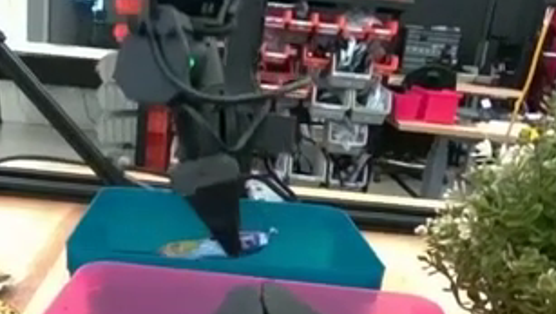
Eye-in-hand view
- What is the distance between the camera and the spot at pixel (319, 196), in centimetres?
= 85.7
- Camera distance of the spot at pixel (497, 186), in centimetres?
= 34.1
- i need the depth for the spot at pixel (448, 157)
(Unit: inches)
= 109.8
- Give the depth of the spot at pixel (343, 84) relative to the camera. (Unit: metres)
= 2.328
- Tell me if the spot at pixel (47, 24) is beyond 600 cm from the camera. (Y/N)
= N
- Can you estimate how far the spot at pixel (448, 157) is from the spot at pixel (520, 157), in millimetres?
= 2523
